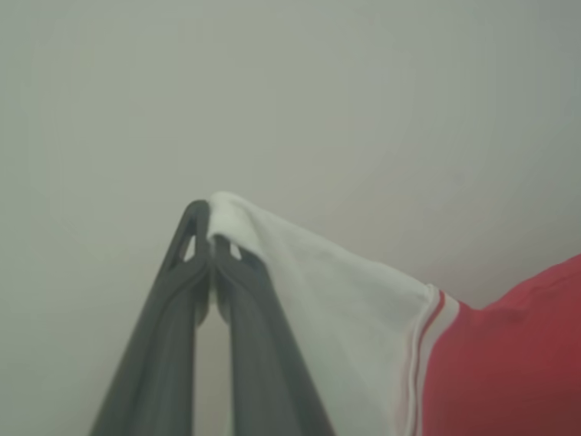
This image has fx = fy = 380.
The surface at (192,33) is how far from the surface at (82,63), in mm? 107
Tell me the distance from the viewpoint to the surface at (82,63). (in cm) 30.9
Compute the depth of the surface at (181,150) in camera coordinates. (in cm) 36.6
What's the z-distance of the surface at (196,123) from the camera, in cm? 36.2
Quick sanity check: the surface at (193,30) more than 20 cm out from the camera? yep
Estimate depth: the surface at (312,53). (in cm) 38.8
